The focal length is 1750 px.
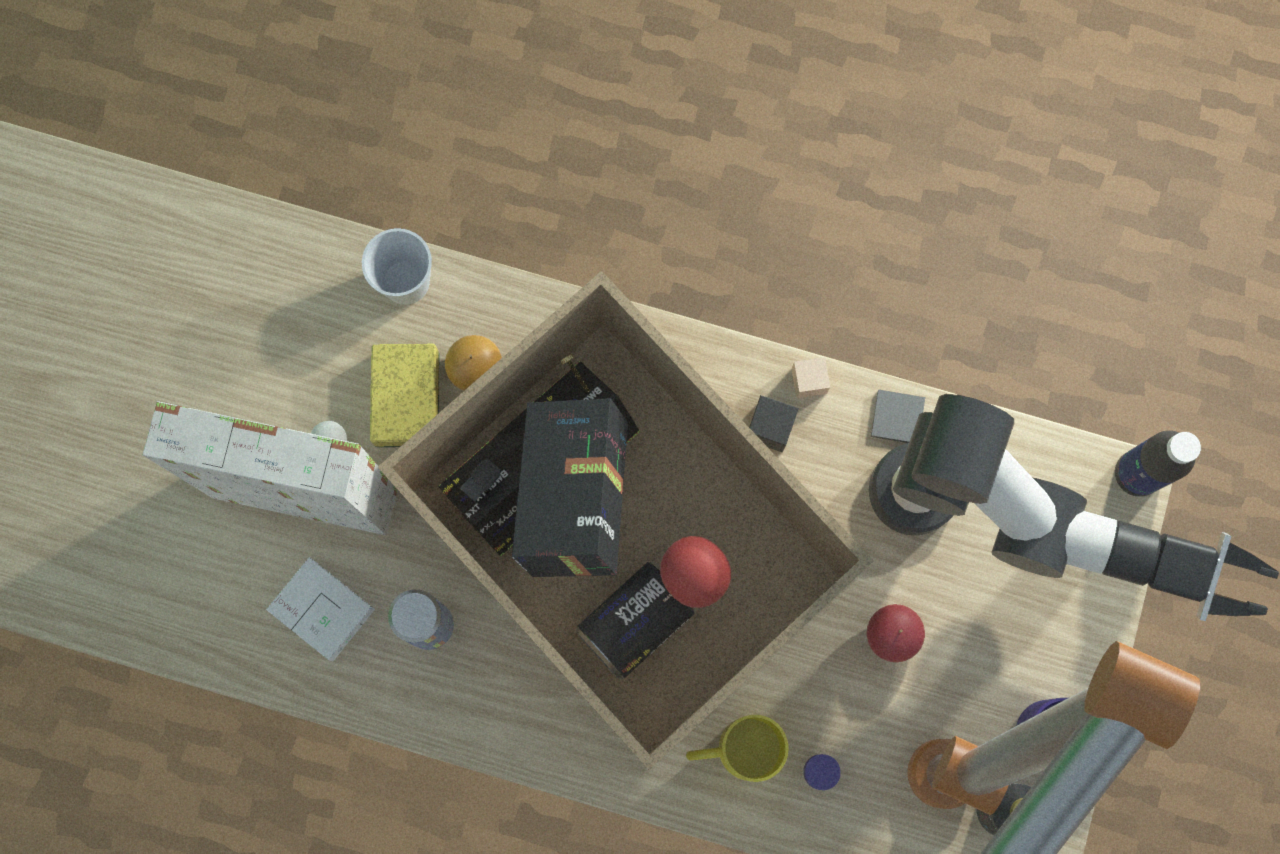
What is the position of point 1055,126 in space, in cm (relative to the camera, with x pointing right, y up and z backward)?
(69.2, 50.1, -291.1)

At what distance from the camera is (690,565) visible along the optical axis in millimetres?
1750

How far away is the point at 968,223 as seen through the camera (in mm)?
2879

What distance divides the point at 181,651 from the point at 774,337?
1264 millimetres

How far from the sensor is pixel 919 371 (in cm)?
283.3

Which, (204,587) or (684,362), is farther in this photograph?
(204,587)

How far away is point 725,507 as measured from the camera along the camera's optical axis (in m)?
1.90

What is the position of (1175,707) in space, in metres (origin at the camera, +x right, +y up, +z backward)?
(0.363, -0.190, -1.185)

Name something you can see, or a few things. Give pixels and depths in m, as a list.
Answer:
- cup (398, 265): 1.946 m
- mug (749, 748): 1.850 m

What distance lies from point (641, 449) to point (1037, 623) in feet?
1.53

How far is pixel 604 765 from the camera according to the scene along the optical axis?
185.0 cm

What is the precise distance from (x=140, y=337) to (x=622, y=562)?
58.9cm

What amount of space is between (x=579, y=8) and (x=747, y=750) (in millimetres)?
1532

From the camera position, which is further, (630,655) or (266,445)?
(630,655)

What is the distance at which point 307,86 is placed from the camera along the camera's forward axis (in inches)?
114.92

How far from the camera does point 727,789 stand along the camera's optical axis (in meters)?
1.85

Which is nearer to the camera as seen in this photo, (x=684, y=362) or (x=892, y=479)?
(x=684, y=362)

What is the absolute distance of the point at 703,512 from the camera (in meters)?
1.90
